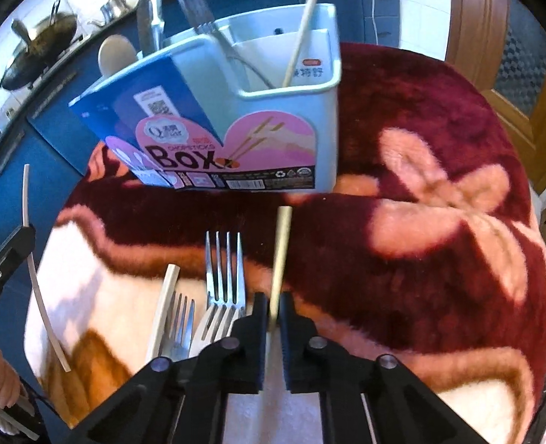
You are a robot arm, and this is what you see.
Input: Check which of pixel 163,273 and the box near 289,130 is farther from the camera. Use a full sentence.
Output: Of pixel 163,273 and the box near 289,130, the more remote from the camera is pixel 163,273.
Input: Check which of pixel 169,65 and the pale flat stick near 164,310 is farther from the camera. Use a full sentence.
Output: Of pixel 169,65 and the pale flat stick near 164,310, the more remote from the camera is the pale flat stick near 164,310.
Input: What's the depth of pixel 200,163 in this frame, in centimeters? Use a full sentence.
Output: Looking through the camera, pixel 200,163 is about 14.0 cm away.
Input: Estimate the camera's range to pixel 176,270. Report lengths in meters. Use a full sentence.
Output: From where the picture was taken, pixel 176,270 is about 0.139 m away.
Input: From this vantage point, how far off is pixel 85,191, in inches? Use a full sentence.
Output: Measured from the camera, pixel 85,191 is 9.1 in away.
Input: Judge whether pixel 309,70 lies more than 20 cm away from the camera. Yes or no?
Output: No.
